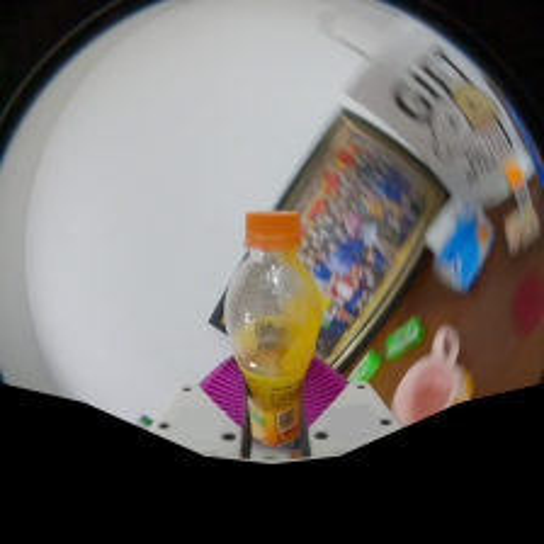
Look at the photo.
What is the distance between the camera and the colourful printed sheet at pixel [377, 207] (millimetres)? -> 405 mm.
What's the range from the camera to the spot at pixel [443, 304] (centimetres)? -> 29.3 cm.
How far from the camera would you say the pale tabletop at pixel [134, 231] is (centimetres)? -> 50.9 cm.
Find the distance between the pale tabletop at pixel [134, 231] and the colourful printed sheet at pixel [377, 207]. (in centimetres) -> 63.4 cm.
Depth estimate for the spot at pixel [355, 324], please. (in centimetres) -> 45.2 cm.
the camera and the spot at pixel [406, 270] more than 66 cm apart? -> No.
